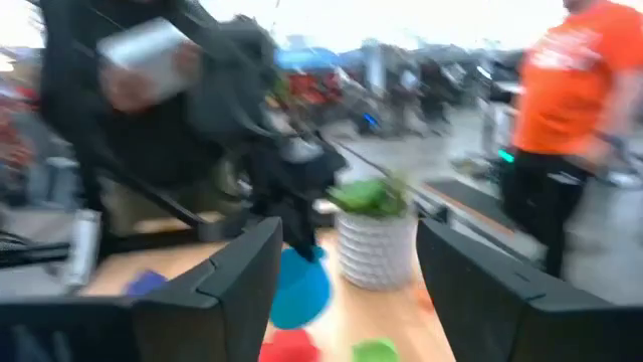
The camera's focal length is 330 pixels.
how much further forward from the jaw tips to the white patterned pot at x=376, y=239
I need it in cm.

35 centimetres

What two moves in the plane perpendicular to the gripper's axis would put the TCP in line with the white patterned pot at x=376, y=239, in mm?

Right: 72 millimetres; down: 210 millimetres

